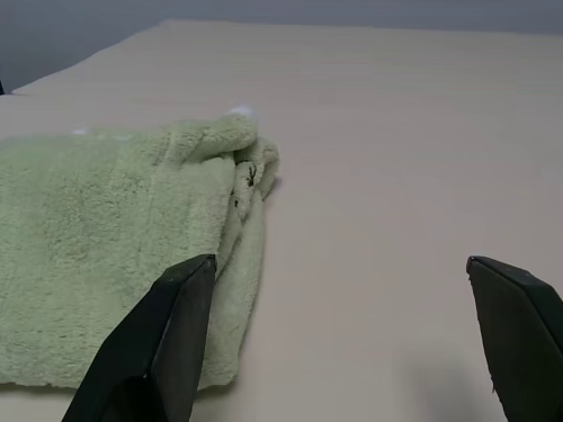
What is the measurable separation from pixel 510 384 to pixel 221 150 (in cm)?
15.4

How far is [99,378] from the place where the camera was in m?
0.073

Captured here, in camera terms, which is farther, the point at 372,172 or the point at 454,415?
the point at 372,172

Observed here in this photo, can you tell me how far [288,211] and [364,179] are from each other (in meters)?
0.063

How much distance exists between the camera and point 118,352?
79 mm

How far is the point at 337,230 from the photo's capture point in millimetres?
233

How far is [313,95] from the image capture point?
17.60 inches

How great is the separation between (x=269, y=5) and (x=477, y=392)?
86.8 cm

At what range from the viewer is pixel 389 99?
442mm

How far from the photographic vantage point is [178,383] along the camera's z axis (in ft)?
0.291

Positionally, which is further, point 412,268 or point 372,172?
point 372,172

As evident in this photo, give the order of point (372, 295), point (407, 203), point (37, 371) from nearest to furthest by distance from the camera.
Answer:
point (37, 371), point (372, 295), point (407, 203)

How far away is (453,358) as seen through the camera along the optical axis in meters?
0.158

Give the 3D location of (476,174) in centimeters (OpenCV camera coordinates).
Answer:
(13.2, -2.4, 29.3)

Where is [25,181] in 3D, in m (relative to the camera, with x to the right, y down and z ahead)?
(-0.097, -0.011, 0.171)

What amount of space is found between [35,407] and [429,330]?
13.8 cm

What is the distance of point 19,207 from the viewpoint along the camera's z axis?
162 millimetres
